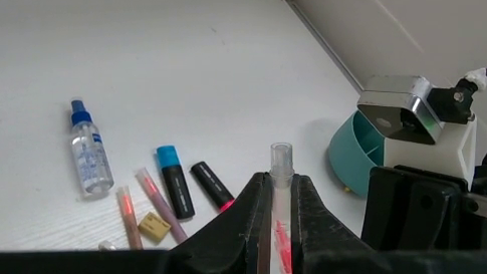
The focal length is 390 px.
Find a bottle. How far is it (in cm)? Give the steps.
Pixel: (90, 158)
Opposite edges: (72, 150), (101, 142)
Size in pixels = sqrt((101 - 72)^2 + (150 - 142)^2) = 30 px
Physical size: about 3.5 cm
Depth = focal length * physical size / size in pixels = 390 * 3.5 / 30 = 45.5 cm
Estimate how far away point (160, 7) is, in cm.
71.1
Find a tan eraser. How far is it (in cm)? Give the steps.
Pixel: (153, 226)
Opposite edges: (142, 220), (165, 235)
Size in pixels = sqrt((165 - 142)^2 + (235 - 220)^2) = 27 px
Physical size: about 3.2 cm
Depth = focal length * physical size / size in pixels = 390 * 3.2 / 27 = 46.2 cm
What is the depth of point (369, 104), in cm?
23.1
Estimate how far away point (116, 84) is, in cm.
56.8
